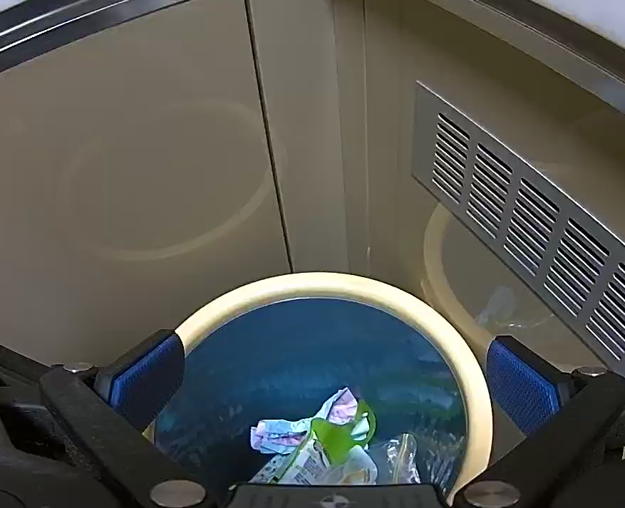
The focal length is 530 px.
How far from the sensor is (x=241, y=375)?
54.7 centimetres

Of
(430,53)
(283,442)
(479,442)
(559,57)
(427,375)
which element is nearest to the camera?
(559,57)

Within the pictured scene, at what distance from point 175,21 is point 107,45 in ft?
0.17

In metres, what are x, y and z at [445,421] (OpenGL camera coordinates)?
(0.122, -0.158, -0.473)

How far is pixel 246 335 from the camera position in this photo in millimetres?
513

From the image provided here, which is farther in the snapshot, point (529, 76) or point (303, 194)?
point (303, 194)

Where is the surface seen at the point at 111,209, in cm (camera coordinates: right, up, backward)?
(-16.4, 3.4, -41.5)

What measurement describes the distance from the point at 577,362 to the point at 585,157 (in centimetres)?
14.1

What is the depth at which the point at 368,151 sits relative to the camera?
45.1 centimetres

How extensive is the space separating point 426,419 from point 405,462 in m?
0.09

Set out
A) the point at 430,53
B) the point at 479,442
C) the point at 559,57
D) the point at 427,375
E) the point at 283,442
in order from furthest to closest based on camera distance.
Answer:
the point at 283,442 → the point at 427,375 → the point at 479,442 → the point at 430,53 → the point at 559,57

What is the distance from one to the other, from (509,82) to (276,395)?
438 mm

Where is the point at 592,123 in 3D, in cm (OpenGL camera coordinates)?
(13.0, 5.9, -21.9)

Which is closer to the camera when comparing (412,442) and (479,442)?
(479,442)

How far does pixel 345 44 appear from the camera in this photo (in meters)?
0.40

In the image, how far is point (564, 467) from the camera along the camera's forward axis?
0.211 feet

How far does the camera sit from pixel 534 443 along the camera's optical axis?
0.07 metres

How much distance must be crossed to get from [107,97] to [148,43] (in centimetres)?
4.8

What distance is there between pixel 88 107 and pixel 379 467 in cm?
48.7

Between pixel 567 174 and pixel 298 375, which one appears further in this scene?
pixel 298 375

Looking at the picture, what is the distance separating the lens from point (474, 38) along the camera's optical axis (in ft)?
0.88

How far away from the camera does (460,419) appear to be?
1.364ft

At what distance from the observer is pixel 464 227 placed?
0.37m
